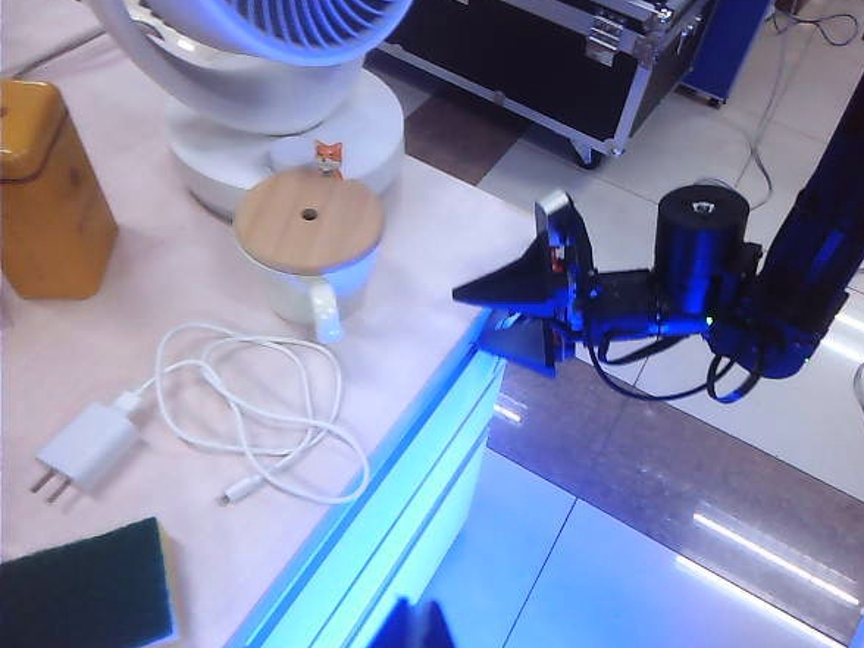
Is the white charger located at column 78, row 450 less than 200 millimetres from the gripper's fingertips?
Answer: No.
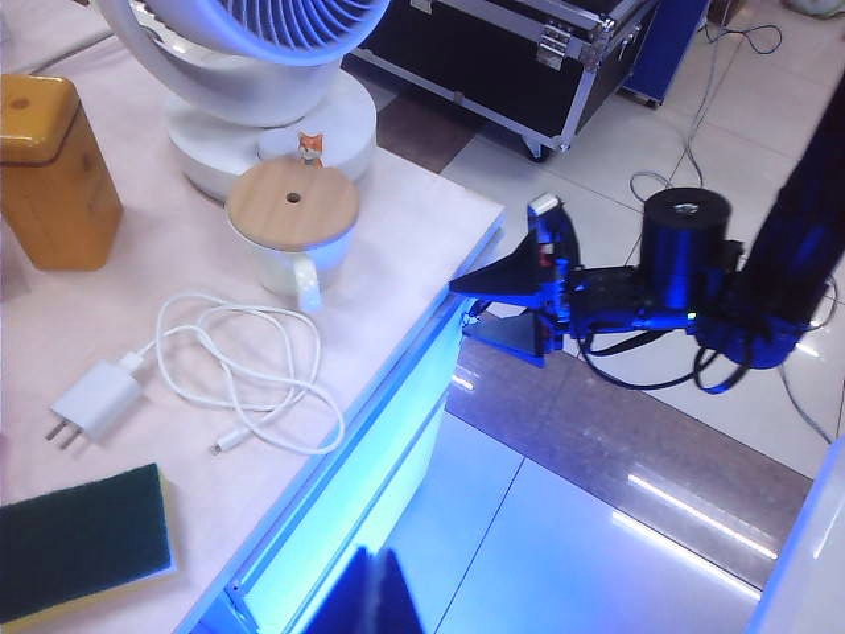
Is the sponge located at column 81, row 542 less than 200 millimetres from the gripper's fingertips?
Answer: No.
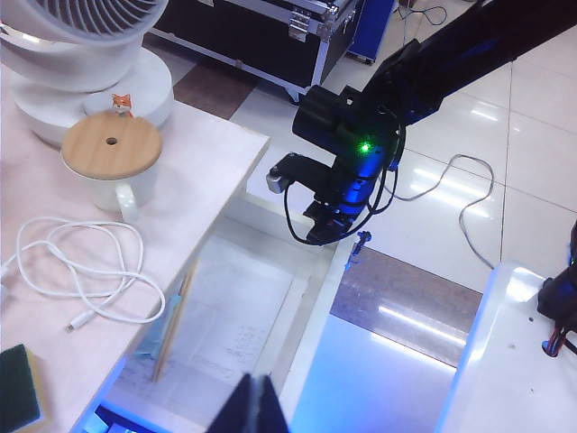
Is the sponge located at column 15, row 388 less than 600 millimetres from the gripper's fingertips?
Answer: Yes.
